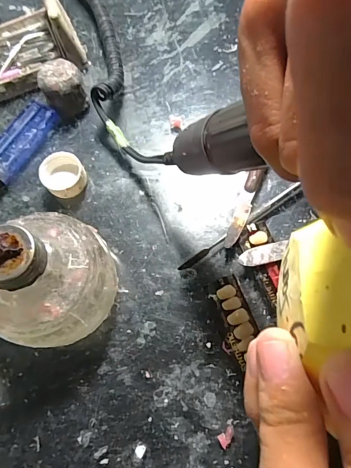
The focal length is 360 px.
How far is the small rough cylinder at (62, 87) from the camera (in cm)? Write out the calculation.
Opposite edges: (48, 61), (81, 116)
Actual span ≈ 4.7 cm
Span in the image = √((81 − 48)² + (116 − 61)²) = 64 px
Distance = focal length × actual span ÷ span in the image = 360 × 4.7 ÷ 64 = 26.4 cm
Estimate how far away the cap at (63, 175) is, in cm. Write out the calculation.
Opposite edges: (38, 175), (87, 175)
Actual span ≈ 3.4 cm
Span in the image = 87 − 38 = 49 px
Distance = focal length × actual span ÷ span in the image = 360 × 3.4 ÷ 49 = 25.0 cm
